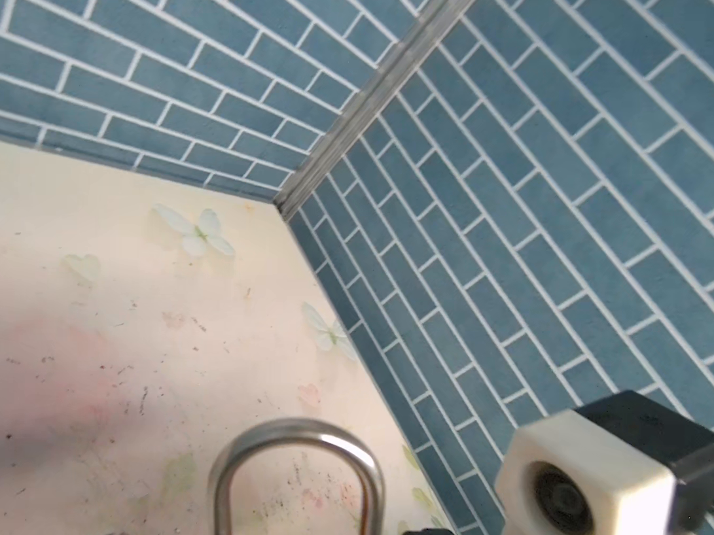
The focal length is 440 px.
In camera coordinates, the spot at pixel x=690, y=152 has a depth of 56.4 centimetres.
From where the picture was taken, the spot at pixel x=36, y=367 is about 31.5 centimetres away.
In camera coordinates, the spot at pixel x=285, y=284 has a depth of 66.0 centimetres.
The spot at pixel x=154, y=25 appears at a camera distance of 47.9 centimetres.
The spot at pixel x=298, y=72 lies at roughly 65.2 centimetres from the camera.
